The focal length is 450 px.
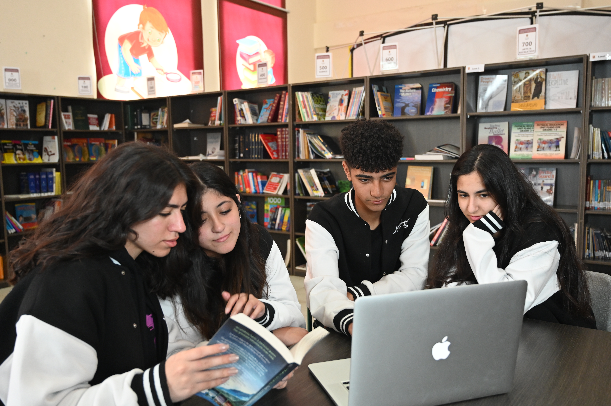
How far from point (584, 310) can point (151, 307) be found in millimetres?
1343

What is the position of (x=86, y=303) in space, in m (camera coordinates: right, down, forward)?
(-0.43, 0.20, 0.88)

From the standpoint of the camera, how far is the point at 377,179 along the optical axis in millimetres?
1754

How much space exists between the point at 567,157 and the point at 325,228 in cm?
245

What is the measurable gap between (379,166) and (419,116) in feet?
6.98

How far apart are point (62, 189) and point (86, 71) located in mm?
1381

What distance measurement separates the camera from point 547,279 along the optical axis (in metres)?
1.47

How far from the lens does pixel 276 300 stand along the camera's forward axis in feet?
4.92

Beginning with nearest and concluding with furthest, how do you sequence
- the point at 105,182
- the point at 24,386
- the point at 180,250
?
1. the point at 24,386
2. the point at 105,182
3. the point at 180,250

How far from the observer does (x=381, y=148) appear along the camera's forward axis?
1.77 meters

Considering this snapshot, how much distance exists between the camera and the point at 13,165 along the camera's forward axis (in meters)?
4.46

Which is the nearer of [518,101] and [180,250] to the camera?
[180,250]

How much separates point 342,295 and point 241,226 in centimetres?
42

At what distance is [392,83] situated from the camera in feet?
13.1

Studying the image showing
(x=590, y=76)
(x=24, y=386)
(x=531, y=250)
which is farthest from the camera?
(x=590, y=76)

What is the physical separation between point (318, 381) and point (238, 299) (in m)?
0.28

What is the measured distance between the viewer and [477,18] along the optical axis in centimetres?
427

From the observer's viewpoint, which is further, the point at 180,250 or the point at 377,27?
the point at 377,27

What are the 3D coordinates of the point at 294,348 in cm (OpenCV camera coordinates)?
(-2, 27, 83)

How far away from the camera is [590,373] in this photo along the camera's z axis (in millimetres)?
1050

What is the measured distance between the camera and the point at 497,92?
3.51 meters

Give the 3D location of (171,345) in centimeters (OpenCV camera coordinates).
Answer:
(-36, 39, 122)

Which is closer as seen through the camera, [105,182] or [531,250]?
[105,182]
